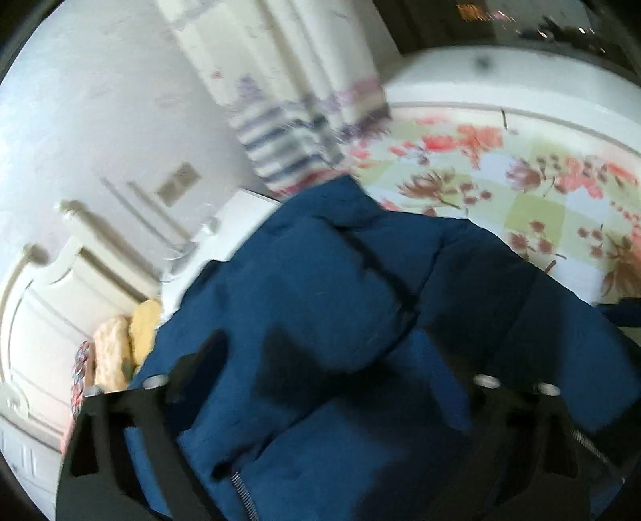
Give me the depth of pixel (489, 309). Around 5.0 inches.
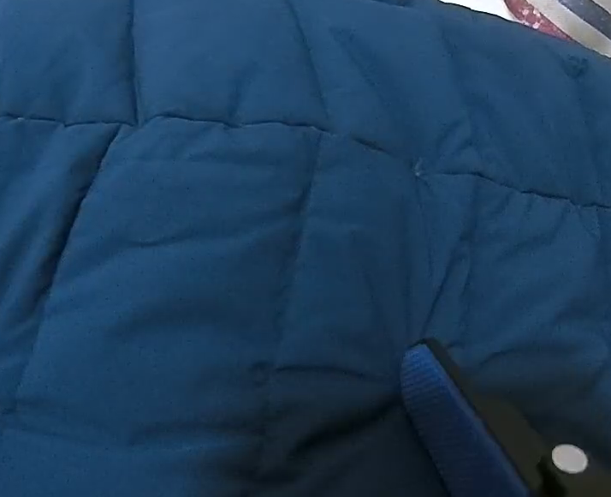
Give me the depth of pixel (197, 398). Around 4.0 inches.
